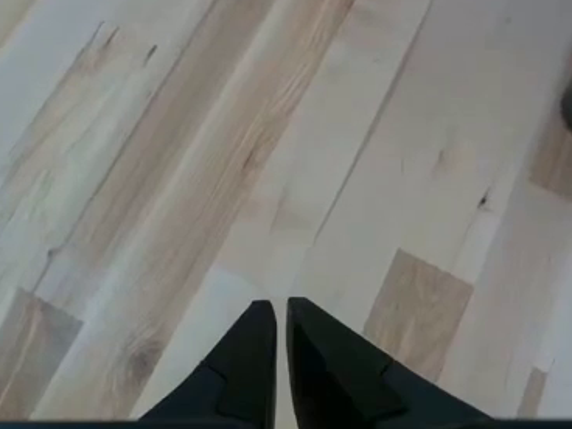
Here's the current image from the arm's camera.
Tell me the depth offset from the surface at (x=440, y=330) to the surface at (x=535, y=123). Report lengths in cm. Leave out the unit.
4.7
Tell me the depth offset from the surface at (x=157, y=373) to the surface at (x=473, y=132). Report lengths in cm. Leave out the unit.
6.8
Where along the depth axis is the surface at (x=412, y=198), counting from the camera? Report lengths in cm. Leave out the unit.
29.9
In this picture, how far from the camera is the surface at (x=485, y=274)? Report lengths in cm. Leave out the unit.
29.1
